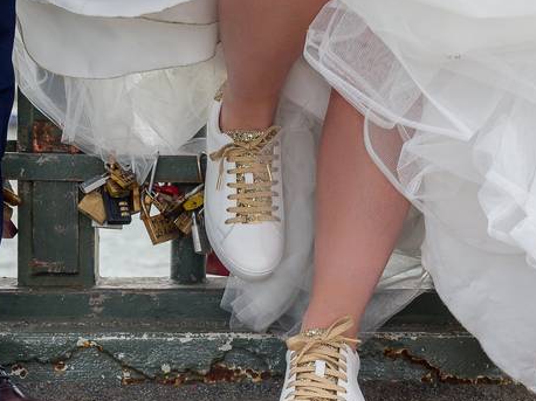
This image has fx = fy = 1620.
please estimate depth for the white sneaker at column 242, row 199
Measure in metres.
2.17 m.
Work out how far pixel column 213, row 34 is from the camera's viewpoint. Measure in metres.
Close to 2.14 m.
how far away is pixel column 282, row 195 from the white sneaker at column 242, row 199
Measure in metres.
My estimate is 0.06 m.
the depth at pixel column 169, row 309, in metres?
Looks like 2.35 m.
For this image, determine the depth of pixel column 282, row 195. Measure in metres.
It's roughly 2.19 m from the lens.
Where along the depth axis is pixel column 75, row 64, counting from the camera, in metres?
2.14 m, roughly.
